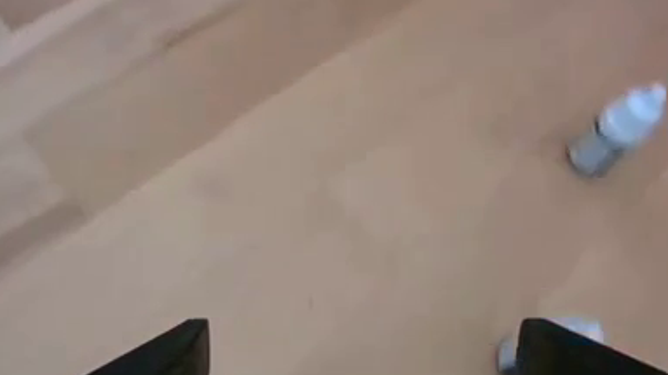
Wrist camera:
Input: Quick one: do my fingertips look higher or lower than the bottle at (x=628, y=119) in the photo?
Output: In the photo, the fingertips appear lower than the bottle at (x=628, y=119).
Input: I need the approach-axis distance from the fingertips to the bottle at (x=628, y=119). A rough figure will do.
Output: It's 13 cm.
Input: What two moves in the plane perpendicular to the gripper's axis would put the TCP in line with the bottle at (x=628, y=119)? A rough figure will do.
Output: Go 12 cm to the right and 3 cm up.
